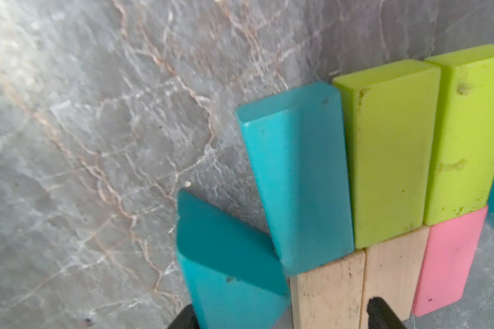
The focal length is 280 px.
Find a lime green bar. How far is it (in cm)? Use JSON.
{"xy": [481, 72], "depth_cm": 8.8}
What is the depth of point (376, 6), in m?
0.09
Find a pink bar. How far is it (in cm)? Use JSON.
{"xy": [453, 238], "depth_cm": 12.4}
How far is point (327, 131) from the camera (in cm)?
8.1
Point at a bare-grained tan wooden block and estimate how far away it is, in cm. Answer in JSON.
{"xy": [326, 290], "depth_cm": 11.4}
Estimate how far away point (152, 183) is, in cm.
8.9
